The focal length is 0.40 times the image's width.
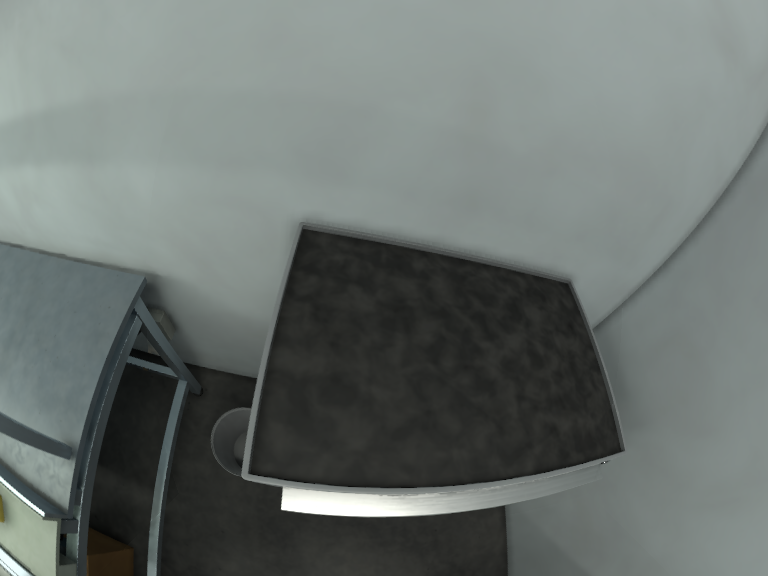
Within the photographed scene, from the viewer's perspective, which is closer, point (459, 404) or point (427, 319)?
point (459, 404)

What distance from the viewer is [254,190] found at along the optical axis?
514mm

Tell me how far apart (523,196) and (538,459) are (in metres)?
0.47

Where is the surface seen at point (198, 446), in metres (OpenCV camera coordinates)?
(-0.761, 0.650, 0.967)

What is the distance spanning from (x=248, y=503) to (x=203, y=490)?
192 mm

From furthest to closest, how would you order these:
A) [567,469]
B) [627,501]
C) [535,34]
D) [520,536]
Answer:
[520,536], [627,501], [567,469], [535,34]

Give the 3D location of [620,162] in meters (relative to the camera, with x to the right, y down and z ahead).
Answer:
(0.460, -0.244, 0.430)

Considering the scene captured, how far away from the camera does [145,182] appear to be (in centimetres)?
47.1

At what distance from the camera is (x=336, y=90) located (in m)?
0.38

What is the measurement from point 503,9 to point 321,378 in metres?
0.58

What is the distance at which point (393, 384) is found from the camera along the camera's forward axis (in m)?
0.42

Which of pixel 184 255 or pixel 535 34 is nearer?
pixel 535 34

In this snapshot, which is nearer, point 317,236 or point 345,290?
point 345,290

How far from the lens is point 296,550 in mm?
820

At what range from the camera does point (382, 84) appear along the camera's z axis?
0.37 meters

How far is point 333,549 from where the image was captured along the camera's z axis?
0.86 metres

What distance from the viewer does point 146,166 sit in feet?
1.45

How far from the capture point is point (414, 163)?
47.9 centimetres

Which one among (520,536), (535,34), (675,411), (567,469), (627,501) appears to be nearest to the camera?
(535,34)

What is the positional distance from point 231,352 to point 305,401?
2.711 ft

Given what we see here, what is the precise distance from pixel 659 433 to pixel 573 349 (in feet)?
1.51

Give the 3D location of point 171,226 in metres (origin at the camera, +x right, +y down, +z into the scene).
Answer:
(-0.486, -0.141, 0.568)

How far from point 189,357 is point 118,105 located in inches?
42.31
